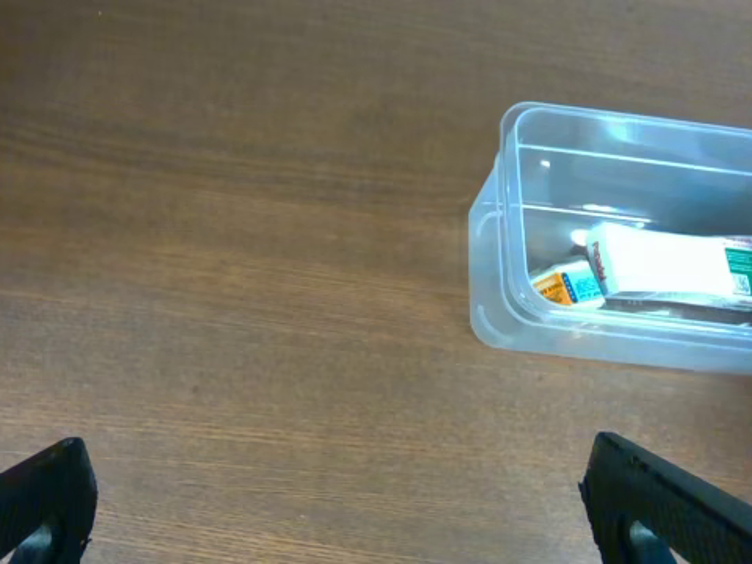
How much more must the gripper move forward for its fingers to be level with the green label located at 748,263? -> Around 25.3 centimeters to go.
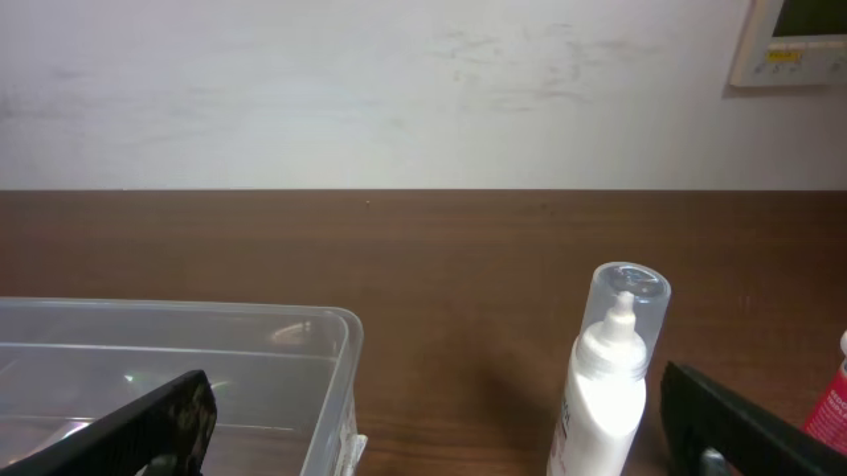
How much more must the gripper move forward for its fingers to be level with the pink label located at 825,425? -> Around 4.7 centimeters to go.
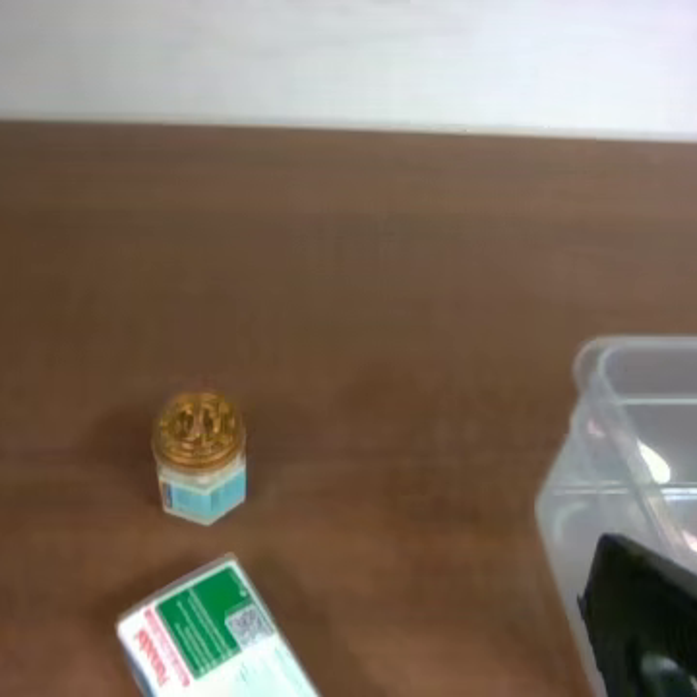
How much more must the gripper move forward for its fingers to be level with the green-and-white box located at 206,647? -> Around 8.7 centimeters to go.
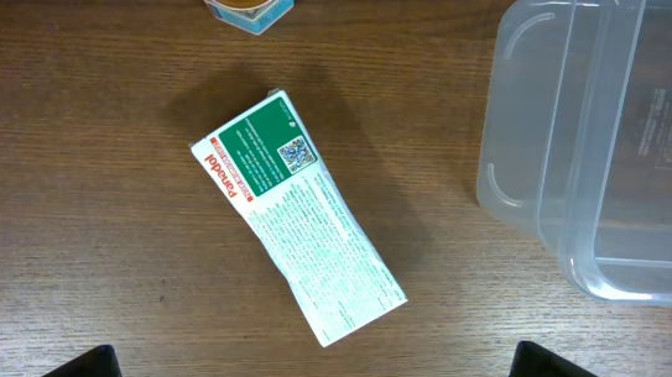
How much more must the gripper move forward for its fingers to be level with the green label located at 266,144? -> Around 11.1 centimeters to go.
